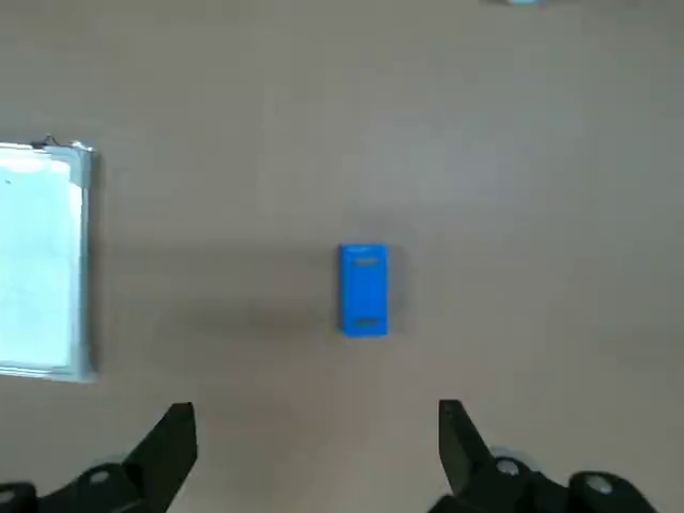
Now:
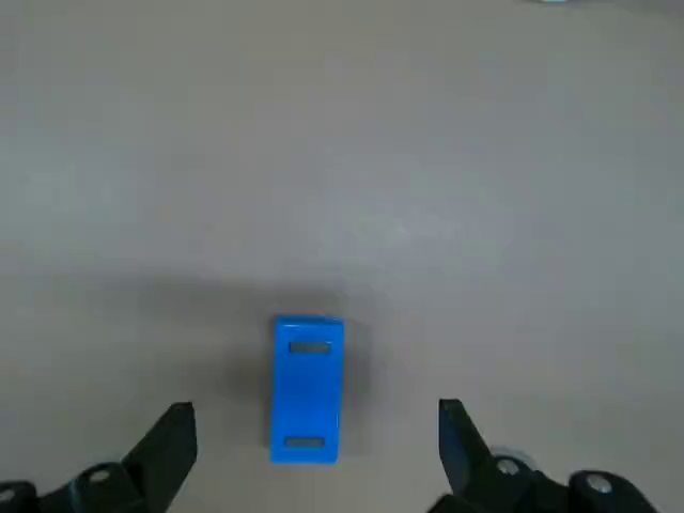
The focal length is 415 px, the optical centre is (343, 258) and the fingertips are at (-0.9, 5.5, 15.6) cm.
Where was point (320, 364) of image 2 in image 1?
[373, 273]
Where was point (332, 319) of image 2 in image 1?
[379, 244]
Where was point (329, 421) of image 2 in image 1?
[381, 309]
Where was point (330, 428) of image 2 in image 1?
[382, 313]
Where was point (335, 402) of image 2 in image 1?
[384, 296]
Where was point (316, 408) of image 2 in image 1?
[373, 302]
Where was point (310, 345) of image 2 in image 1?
[365, 262]
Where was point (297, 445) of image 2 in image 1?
[361, 324]
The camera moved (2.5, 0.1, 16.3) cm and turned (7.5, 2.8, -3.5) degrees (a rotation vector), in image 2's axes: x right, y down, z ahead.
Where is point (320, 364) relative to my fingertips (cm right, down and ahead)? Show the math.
In image 1: (373, 273)
Lens distortion: small
With the camera's turn undone = (373, 273) rotated by (-7.5, -2.8, 3.5) degrees = (350, 329)
Disparity in y = 329 − 364 = -35 px
Pixels from centre = 329 − 258 = 71 px
Depth = (focal length × move down − pixels from centre × move ahead) / disparity = (415 × 0.1 − 71 × 16.3) / (-35) = (41.5 − 1157.3) / (-35) = -1115.8 / (-35) = 31.9 cm
Right of the camera = (x − centre x) × depth / focal length = (320 − 343) × 31.9 / 415 = -1.8 cm
Down from the camera = (y − centre y) × depth / focal length = (364 − 258) × 31.9 / 415 = 8.1 cm
From the fingertips = (right, down, depth) − fingertips = (-1.8, 8.1, 31.9) − (-0.9, 5.5, 15.6) = (-0.9, 2.6, 16.3) cm
Between the fingers? no
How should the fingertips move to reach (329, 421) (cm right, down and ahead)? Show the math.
In image 1: (381, 309)
Lens distortion: small
With the camera's turn undone = (381, 309) rotated by (-7.5, -2.8, 3.5) degrees = (356, 367)
Disparity in y = 367 − 421 = -54 px
Pixels from centre = 367 − 258 = 109 px
Depth = (focal length × move down − pixels from centre × move ahead) / disparity = (415 × 0.1 − 109 × 16.3) / (-54) = (41.5 − 1776.7) / (-54) = -1735.2 / (-54) = 32.1 cm
Right of the camera = (x − centre x) × depth / focal length = (329 − 343) × 32.1 / 415 = -1.1 cm
Down from the camera = (y − centre y) × depth / focal length = (421 − 258) × 32.1 / 415 = 12.6 cm
From the fingertips = (right, down, depth) − fingertips = (-1.1, 12.6, 32.1) − (-0.9, 5.5, 15.6) = (-0.2, 7.1, 16.5) cm
Between the fingers? no
